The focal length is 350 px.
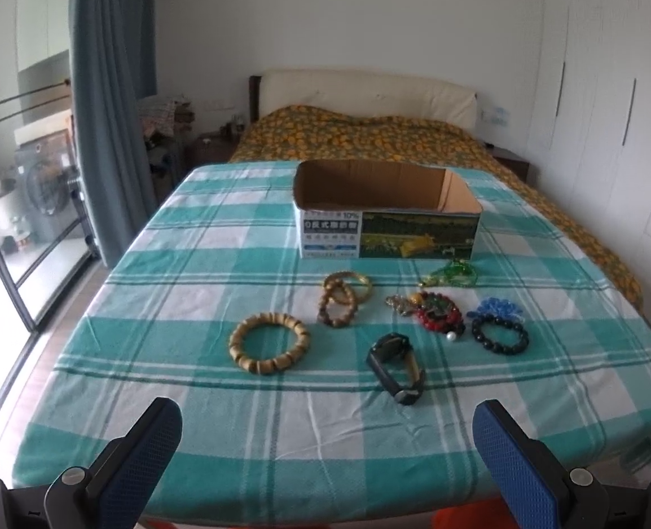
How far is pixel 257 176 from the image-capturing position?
2.785 feet

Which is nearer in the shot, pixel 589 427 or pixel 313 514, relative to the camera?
pixel 313 514

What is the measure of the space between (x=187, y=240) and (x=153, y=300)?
16.4 centimetres

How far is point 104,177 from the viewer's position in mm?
1604

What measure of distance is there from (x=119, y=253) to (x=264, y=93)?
4.926 ft

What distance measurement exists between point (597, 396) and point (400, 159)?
6.247ft

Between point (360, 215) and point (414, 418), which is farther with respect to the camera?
point (360, 215)

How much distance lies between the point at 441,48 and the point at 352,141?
1.191 m

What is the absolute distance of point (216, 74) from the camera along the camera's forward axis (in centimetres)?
233.1

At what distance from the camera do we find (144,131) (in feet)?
6.495

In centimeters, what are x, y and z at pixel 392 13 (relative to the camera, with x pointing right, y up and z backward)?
(50.0, 193.5, -212.6)

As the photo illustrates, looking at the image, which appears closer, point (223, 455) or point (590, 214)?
point (223, 455)

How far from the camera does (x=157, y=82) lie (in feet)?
7.574

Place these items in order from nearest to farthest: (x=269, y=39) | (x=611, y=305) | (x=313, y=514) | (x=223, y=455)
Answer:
(x=313, y=514), (x=223, y=455), (x=611, y=305), (x=269, y=39)

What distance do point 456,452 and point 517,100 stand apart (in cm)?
315.7

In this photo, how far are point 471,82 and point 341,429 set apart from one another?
2.952m

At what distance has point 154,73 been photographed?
89.10 inches

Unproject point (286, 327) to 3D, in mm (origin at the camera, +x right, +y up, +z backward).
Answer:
(-44, -71, -389)

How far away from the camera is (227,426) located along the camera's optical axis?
0.919ft

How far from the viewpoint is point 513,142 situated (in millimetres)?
2693

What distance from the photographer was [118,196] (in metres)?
1.680

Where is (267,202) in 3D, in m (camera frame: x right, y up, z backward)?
(-0.119, 0.129, -0.701)

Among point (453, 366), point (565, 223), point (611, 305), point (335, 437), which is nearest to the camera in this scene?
point (335, 437)
